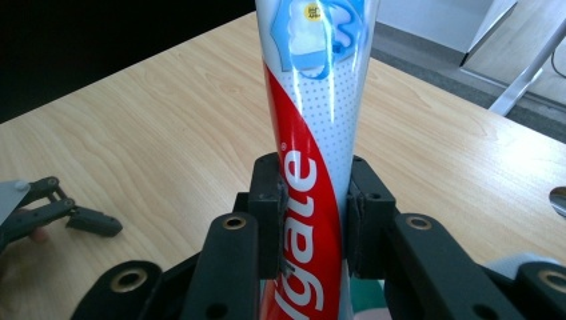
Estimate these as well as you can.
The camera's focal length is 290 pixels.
Q1. The surface at (393, 250) is how far from the camera?
Options: 2.8 inches | 0.6 inches | 1.3 inches
A1. 2.8 inches

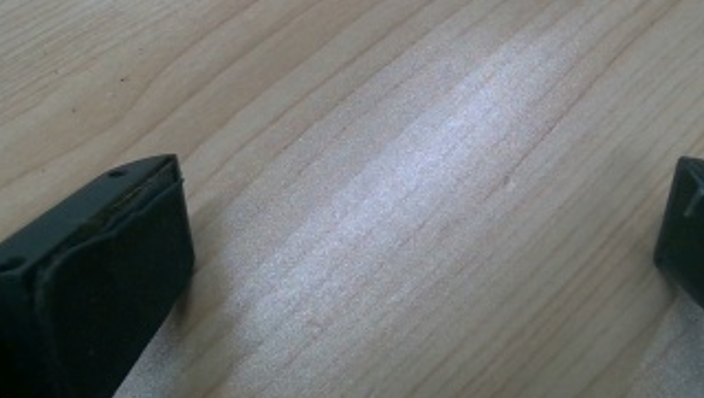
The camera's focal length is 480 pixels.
Q2. The surface at (601, 152) is how far from the camera?
Options: 6.8 inches | 4.1 inches | 11.4 inches | 2.4 inches
A2. 4.1 inches

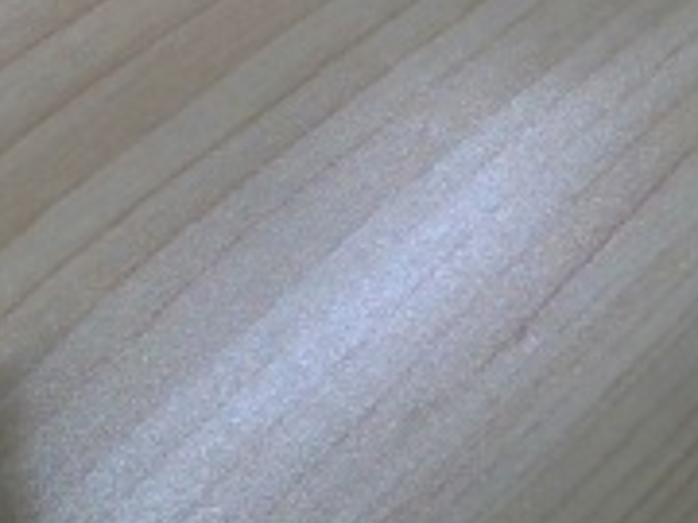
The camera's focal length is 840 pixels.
Q3. The surface at (420, 25) is how far from the camera?
Options: 1.6 inches | 5.0 inches | 2.4 inches | 3.4 inches
A3. 5.0 inches

